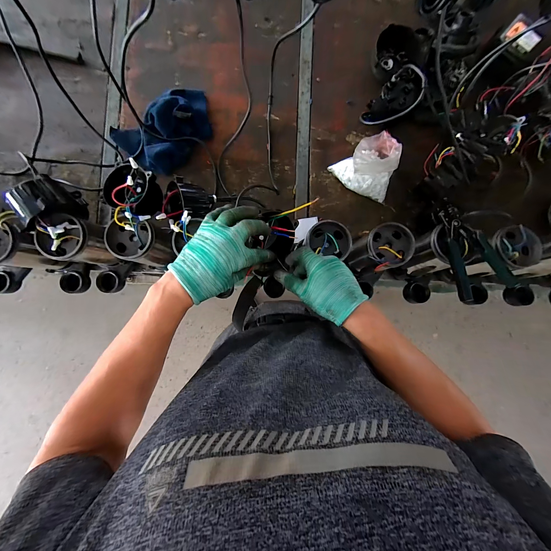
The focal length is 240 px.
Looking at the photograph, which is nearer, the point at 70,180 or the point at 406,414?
the point at 406,414

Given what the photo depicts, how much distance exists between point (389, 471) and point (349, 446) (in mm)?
30

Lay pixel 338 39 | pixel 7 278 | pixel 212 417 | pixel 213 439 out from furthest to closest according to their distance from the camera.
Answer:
pixel 338 39 → pixel 7 278 → pixel 212 417 → pixel 213 439

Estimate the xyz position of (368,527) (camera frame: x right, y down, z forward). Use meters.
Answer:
(0.056, 0.153, 0.146)

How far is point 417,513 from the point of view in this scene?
0.15 m

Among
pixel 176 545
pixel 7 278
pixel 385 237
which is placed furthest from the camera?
pixel 7 278

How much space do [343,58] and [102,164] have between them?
736mm

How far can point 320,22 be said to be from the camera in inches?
26.75

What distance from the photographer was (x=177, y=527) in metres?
0.16

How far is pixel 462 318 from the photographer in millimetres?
1394

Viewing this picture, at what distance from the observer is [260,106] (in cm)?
64.8

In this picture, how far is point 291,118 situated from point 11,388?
1912mm

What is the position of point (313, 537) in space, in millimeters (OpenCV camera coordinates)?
(22, 154, 141)

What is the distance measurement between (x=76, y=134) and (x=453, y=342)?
193.3 cm

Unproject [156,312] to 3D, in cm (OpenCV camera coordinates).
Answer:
(-15.7, 4.9, 31.7)

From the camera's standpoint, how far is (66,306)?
1339 mm

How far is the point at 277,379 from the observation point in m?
0.26

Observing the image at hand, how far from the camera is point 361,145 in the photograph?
1.880ft

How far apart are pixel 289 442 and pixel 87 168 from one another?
81.0 centimetres

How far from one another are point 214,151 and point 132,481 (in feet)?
2.24

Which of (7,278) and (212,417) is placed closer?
(212,417)

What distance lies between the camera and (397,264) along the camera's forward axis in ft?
1.57

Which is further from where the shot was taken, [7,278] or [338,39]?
[338,39]
